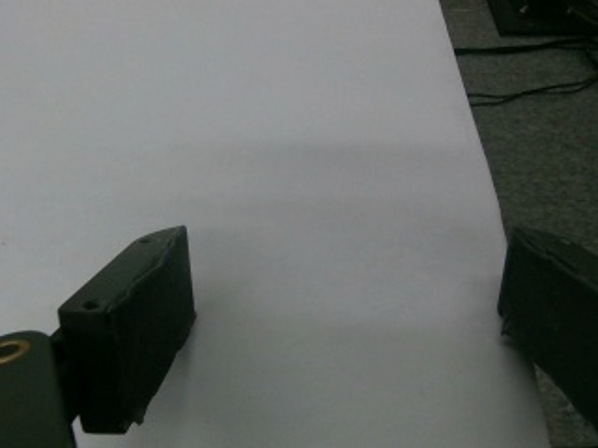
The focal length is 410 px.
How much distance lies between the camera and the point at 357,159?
5.13 inches

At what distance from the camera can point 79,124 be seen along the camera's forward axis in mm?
142

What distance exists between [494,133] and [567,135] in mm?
194

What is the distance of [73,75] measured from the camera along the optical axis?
0.154 meters

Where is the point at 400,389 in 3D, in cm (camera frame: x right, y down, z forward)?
(2.5, 4.0, 9.7)

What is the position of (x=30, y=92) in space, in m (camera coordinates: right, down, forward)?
(-0.098, -0.048, 0.151)

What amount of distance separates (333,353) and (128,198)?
7.7cm

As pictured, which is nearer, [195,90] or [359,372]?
[359,372]

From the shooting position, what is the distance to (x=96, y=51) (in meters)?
0.161

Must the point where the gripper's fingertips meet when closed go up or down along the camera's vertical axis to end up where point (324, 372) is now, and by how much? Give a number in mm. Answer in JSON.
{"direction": "down", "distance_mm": 30}

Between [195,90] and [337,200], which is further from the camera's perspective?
[195,90]

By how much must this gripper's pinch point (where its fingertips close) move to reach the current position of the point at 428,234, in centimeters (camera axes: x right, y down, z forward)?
(2.5, -0.3, 0.5)

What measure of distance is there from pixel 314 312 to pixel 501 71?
1.311 meters

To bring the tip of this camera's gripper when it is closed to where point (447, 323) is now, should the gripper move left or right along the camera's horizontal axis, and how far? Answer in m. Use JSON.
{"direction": "right", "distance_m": 0.026}

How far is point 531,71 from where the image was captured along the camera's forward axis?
117.0 centimetres

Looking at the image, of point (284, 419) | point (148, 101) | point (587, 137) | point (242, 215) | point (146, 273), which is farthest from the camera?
point (587, 137)

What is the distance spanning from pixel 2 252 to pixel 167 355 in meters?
0.074

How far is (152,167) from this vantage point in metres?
0.132

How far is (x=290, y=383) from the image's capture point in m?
0.099

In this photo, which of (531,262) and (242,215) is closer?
(531,262)

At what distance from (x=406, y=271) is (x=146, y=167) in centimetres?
8.7

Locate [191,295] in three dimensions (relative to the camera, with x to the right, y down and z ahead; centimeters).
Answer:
(-2.8, 1.9, 10.6)

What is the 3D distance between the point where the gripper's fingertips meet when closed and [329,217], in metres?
0.013

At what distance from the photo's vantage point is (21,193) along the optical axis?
0.423ft

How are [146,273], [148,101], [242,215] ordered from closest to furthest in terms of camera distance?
[146,273] < [242,215] < [148,101]

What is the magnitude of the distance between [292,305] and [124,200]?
6.2 cm

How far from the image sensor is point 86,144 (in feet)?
0.451
